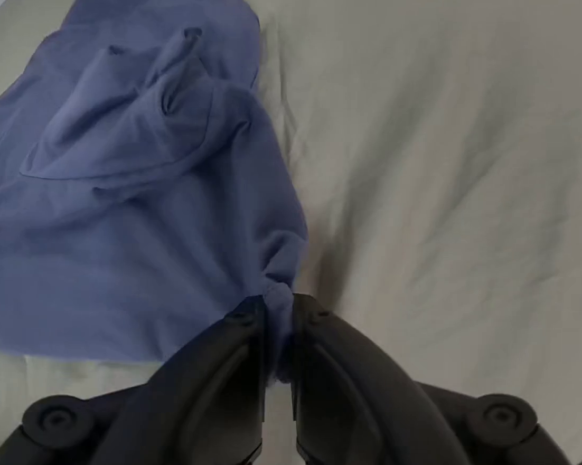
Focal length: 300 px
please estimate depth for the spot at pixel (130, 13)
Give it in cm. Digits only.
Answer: 20.6
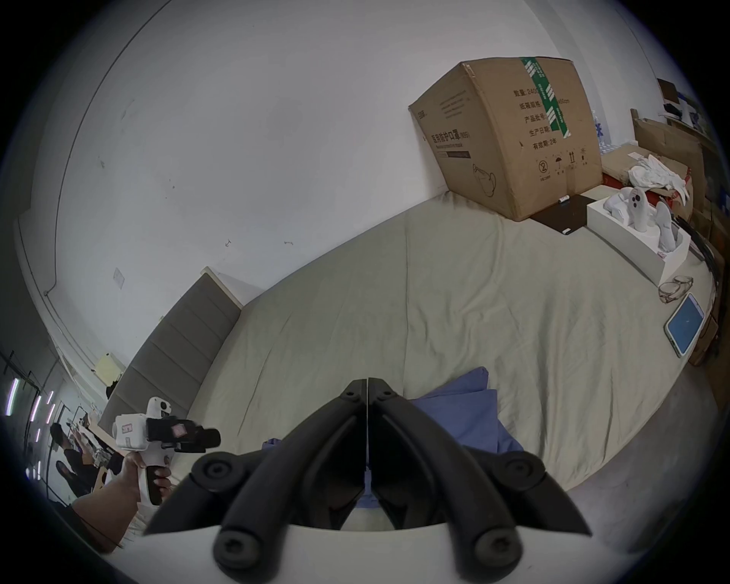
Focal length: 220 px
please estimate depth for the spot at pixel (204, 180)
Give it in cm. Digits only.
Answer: 90.6
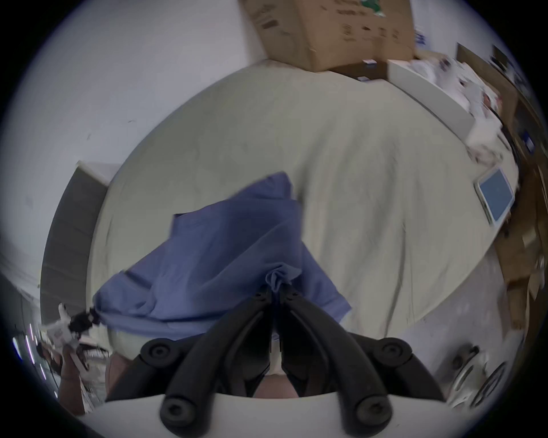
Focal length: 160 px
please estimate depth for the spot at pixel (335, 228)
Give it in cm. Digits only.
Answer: 16.7
